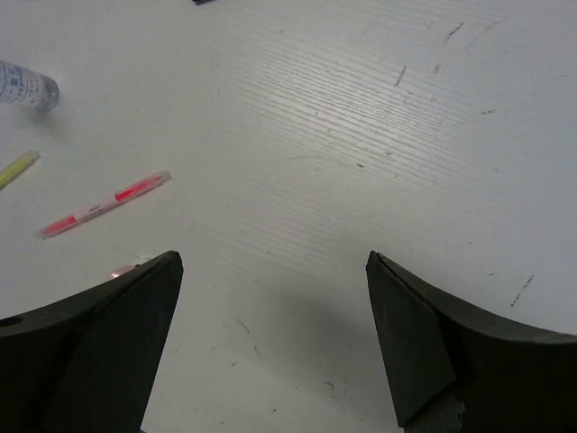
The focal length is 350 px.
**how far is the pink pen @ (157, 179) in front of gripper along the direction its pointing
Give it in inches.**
Approximately 5.4 in.

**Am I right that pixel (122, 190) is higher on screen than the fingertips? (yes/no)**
Yes.

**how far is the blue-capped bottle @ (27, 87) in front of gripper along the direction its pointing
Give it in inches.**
Approximately 7.4 in.

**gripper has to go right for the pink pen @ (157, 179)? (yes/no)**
No.

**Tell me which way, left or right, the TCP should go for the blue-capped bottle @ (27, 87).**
Left.

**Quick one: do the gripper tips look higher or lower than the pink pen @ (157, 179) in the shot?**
Lower.

